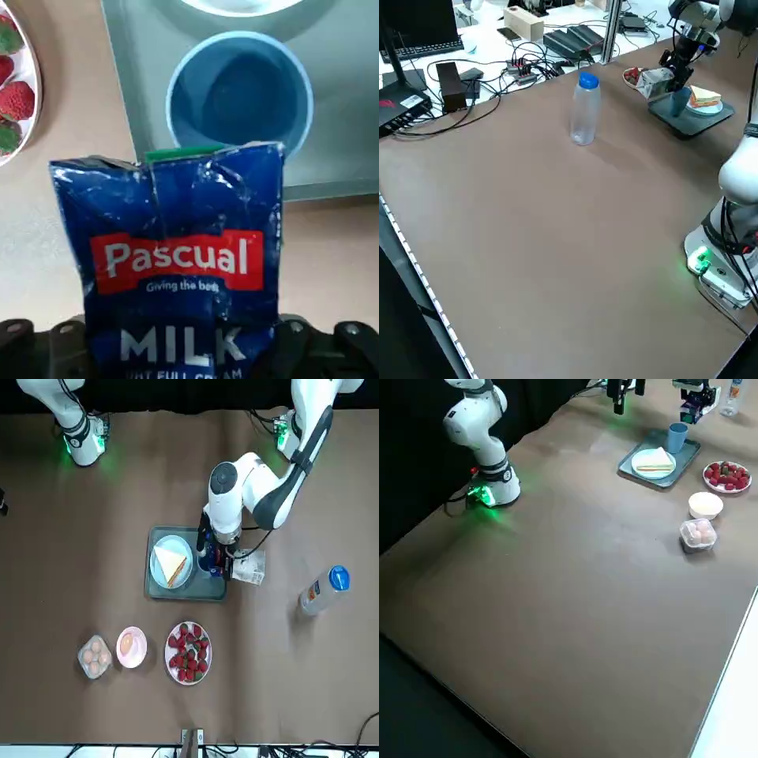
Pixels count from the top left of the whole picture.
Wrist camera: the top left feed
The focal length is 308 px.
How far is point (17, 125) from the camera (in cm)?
28.8
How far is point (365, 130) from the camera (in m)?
0.258
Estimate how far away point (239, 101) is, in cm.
25.4
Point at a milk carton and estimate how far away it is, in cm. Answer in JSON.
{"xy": [175, 260], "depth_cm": 8.6}
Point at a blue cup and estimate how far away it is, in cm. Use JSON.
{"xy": [238, 91], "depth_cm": 25.1}
